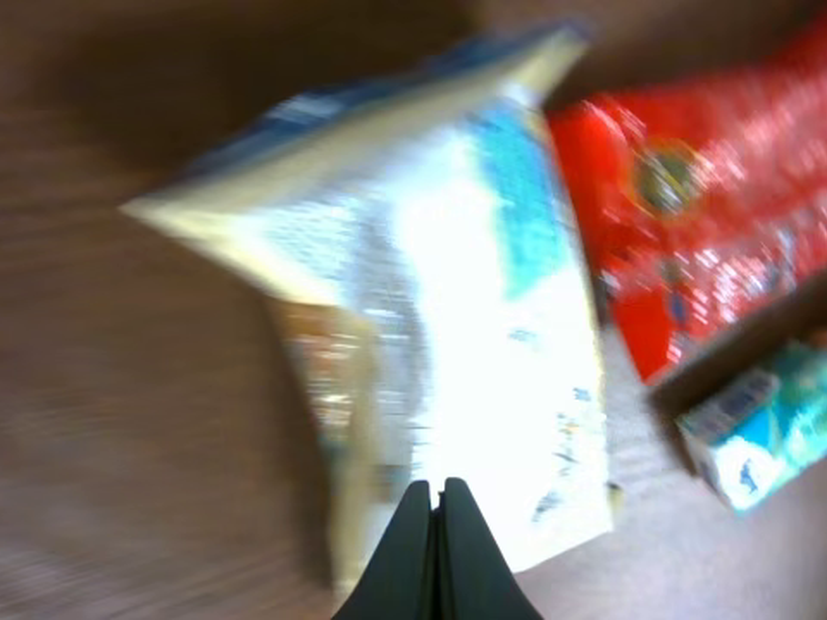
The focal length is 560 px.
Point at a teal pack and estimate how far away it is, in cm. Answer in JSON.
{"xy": [772, 424], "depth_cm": 25.3}
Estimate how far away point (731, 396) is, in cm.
26.4
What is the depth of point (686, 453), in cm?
28.5
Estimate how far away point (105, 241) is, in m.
0.18
